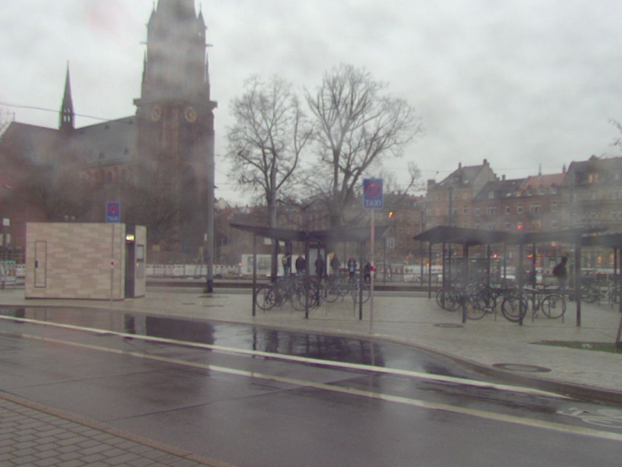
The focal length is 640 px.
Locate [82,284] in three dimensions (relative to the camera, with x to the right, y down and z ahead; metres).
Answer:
(-8.38, 1.84, 23.06)

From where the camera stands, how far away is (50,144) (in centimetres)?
7611

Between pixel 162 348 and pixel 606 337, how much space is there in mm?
10344

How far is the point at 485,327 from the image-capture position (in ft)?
54.6

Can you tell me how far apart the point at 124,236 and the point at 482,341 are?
37.5 feet

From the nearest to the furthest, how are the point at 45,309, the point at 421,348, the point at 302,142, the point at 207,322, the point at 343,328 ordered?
the point at 421,348 → the point at 343,328 → the point at 207,322 → the point at 45,309 → the point at 302,142

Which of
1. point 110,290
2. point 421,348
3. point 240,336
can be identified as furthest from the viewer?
point 110,290

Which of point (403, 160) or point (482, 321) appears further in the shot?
point (482, 321)

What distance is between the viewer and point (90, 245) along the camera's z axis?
2311cm

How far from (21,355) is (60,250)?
12.9ft

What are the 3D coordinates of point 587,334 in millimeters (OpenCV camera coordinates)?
(6712, 2387, 15710)

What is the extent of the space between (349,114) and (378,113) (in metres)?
2.95

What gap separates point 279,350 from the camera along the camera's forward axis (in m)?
22.0

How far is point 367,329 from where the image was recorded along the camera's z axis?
15034 mm

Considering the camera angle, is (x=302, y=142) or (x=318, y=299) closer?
(x=318, y=299)

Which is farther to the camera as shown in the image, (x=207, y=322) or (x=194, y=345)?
(x=207, y=322)

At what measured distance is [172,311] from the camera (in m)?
19.7

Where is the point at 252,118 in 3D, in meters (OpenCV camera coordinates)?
(-6.05, -11.45, 65.54)

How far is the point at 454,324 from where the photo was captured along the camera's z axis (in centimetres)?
1813

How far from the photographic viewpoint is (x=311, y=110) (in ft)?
222

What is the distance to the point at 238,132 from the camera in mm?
67368

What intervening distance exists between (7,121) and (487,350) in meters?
67.6

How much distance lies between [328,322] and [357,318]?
2014 mm
